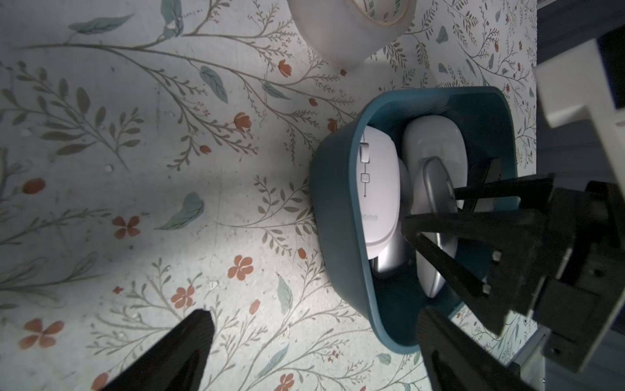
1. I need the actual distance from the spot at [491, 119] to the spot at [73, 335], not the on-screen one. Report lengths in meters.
Approximately 0.372 metres
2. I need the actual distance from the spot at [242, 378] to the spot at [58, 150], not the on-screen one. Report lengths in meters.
Approximately 0.164 metres
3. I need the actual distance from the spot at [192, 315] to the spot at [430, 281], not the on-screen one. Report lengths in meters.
Approximately 0.167 metres
